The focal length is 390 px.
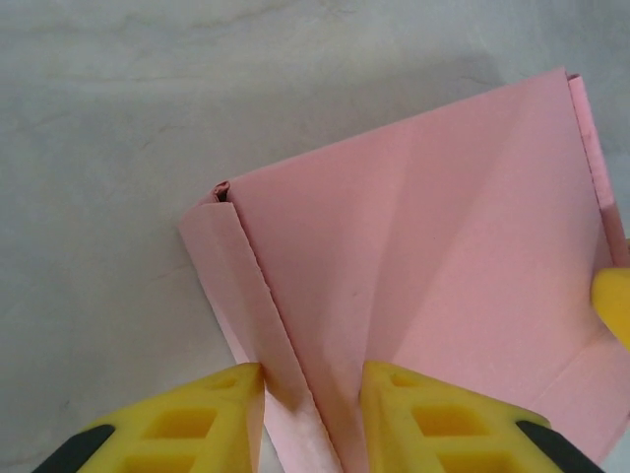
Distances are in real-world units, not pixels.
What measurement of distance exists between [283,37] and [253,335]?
103mm

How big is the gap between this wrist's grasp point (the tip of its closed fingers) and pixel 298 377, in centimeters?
0.8

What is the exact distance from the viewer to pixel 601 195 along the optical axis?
15.4cm

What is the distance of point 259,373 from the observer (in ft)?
0.281

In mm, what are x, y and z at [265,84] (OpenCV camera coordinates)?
(-15, -52, 130)

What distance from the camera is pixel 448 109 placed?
0.114 metres

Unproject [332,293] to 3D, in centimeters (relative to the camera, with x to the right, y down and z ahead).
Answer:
(0.5, 1.3, 9.2)

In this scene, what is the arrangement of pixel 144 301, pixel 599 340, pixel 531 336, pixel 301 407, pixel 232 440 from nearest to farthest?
pixel 232 440 < pixel 301 407 < pixel 144 301 < pixel 531 336 < pixel 599 340

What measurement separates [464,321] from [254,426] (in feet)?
0.222

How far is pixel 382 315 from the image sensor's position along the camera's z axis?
99mm

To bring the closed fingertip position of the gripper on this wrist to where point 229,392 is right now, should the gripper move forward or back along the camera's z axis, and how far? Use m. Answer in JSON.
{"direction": "back", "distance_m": 0.018}

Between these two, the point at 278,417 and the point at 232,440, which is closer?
the point at 232,440

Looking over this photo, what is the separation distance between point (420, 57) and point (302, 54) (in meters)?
0.059

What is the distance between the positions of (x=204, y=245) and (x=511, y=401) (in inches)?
4.26

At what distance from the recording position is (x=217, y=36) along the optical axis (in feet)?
0.404

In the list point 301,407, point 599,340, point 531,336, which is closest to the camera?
point 301,407

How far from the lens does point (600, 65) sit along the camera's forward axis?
24.2 cm

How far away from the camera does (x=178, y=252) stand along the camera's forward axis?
4.46 inches

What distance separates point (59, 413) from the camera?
0.318ft

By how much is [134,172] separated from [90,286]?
33 mm

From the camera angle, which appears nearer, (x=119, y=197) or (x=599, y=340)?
(x=119, y=197)

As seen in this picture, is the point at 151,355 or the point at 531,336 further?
the point at 531,336

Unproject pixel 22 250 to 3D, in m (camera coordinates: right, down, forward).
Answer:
(-0.072, 0.003, 0.095)

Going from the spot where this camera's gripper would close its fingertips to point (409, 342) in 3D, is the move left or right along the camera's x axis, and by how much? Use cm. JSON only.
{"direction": "right", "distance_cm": 2.6}

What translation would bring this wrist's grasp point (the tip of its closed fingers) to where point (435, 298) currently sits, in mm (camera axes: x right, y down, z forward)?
(35, -18, 16)

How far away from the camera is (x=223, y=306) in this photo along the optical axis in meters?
0.102
